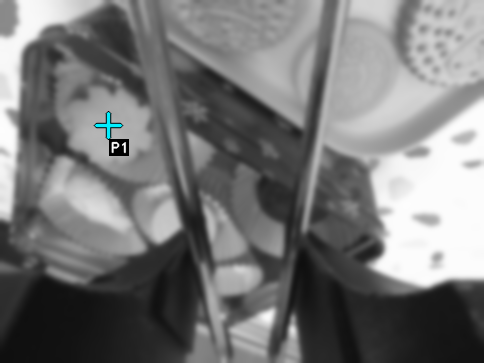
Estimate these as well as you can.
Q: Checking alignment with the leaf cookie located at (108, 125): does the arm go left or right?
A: left
